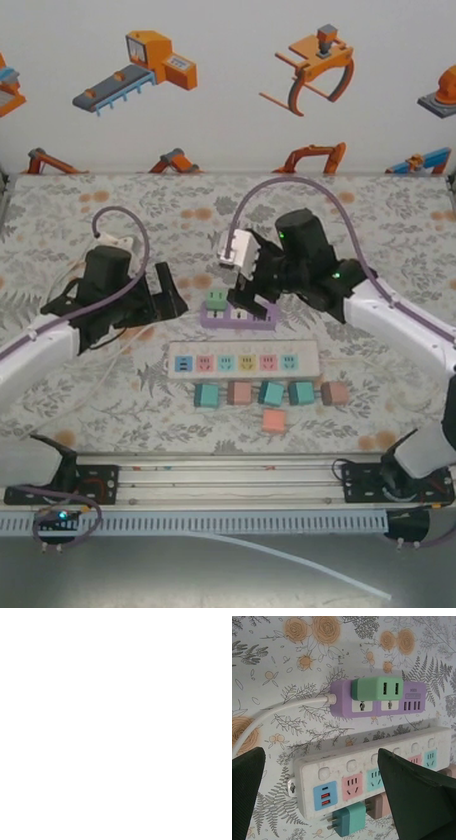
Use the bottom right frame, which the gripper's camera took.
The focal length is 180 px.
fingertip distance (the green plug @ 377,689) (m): 0.093
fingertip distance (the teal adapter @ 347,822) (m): 0.170
